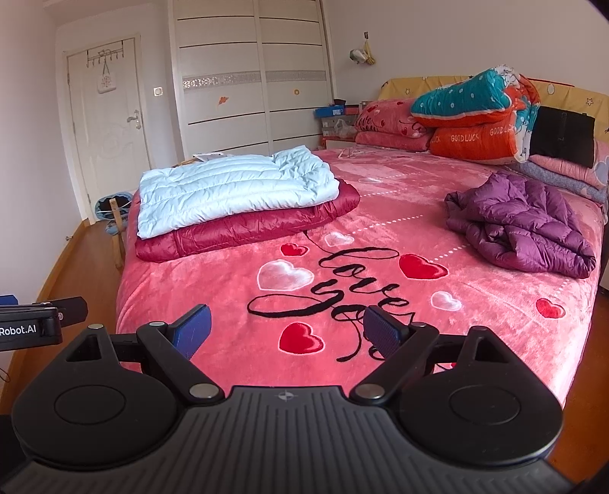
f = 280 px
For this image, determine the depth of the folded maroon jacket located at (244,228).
approx. 44.2 cm
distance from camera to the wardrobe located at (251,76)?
approx. 219.6 cm
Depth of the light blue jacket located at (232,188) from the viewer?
approx. 42.5 cm
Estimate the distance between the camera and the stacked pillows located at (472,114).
approx. 99.7 cm
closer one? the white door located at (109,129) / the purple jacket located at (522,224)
the purple jacket
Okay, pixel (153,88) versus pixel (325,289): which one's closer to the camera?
pixel (325,289)
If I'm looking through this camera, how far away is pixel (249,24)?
approx. 198.5 cm
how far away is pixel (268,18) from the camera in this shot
approx. 202.2 cm
